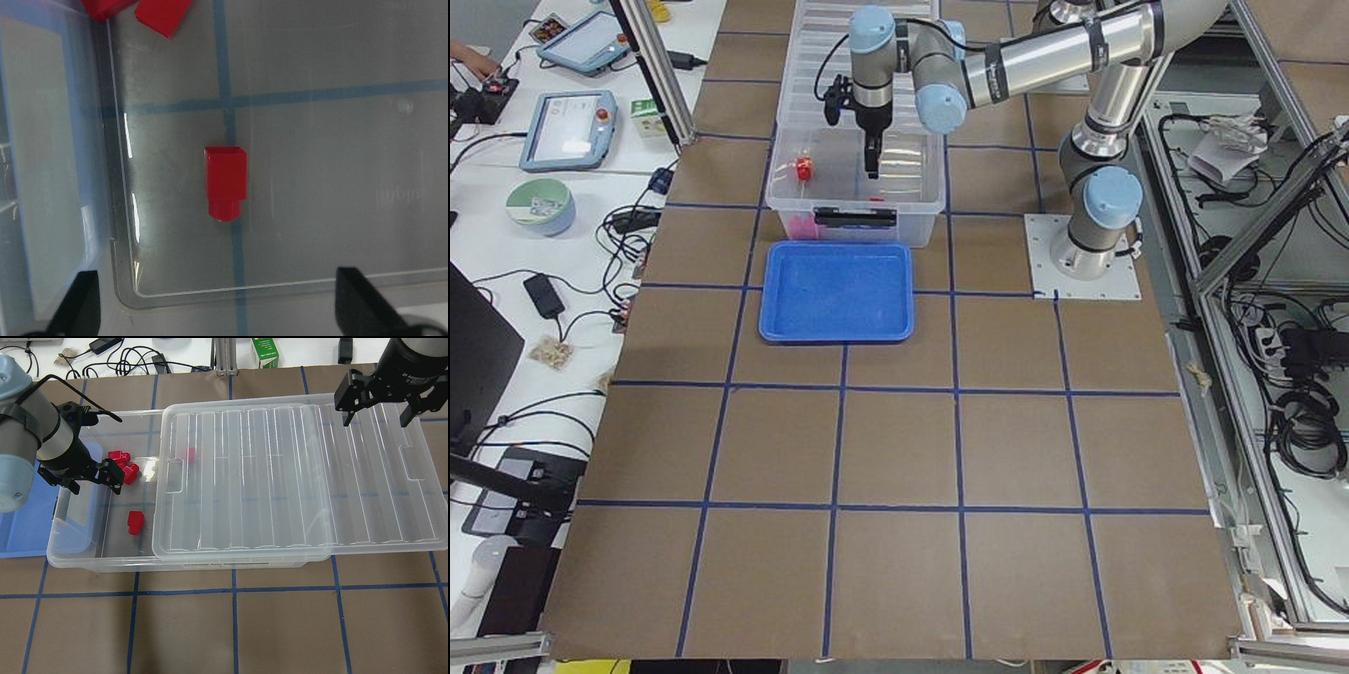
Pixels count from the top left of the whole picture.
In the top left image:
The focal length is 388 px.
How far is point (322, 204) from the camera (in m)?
0.345
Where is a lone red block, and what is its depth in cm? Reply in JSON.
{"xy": [226, 180], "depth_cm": 30.0}
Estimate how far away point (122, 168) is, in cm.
33.5
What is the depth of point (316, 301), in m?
0.357
